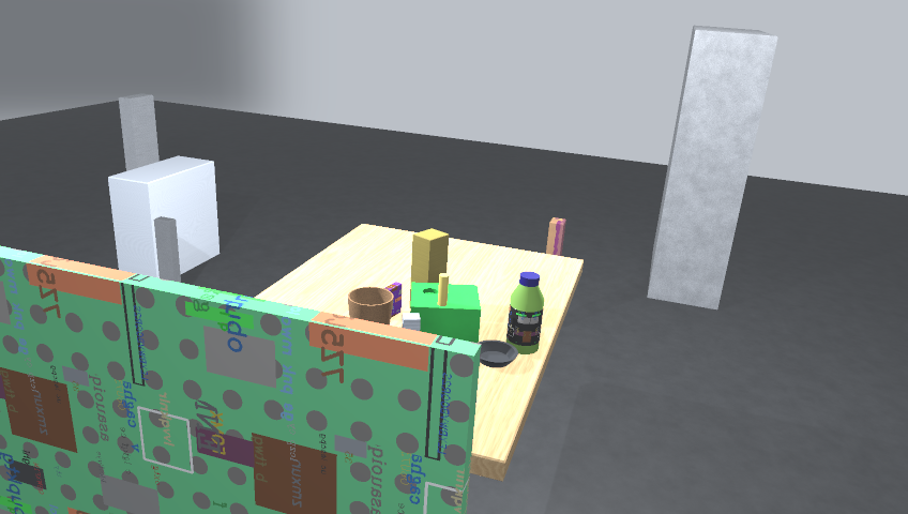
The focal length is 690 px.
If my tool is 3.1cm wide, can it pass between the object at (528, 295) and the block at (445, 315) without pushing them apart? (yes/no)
Yes
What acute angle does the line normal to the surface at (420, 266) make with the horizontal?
Roughly 0°
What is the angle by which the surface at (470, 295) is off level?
Roughly 0°
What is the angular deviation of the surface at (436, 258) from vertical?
Roughly 0°
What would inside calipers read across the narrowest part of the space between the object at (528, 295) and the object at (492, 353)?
Roughly 0.6cm
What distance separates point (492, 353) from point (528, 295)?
Roughly 10.7cm
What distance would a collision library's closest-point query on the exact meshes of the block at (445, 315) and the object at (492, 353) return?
Roughly 0.6cm
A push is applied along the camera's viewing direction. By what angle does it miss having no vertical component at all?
Roughly 21°
